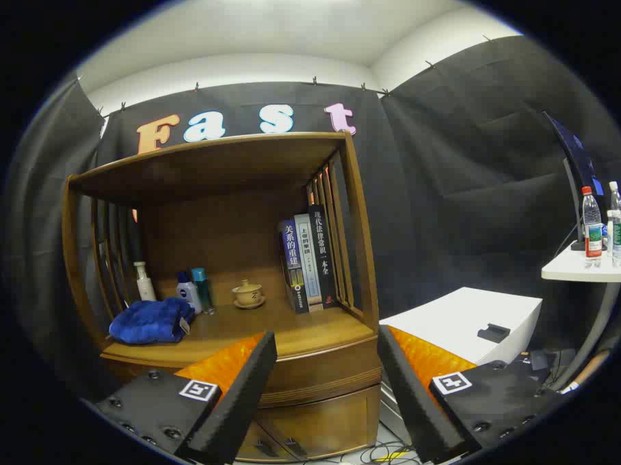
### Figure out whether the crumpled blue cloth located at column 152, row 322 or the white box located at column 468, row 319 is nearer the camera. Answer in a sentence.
The crumpled blue cloth is nearer.

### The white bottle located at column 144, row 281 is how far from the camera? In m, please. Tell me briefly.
Maybe 0.49 m.

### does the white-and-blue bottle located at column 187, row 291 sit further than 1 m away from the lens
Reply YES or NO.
NO

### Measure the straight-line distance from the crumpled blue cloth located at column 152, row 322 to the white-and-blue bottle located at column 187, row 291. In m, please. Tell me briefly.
Just about 0.19 m.

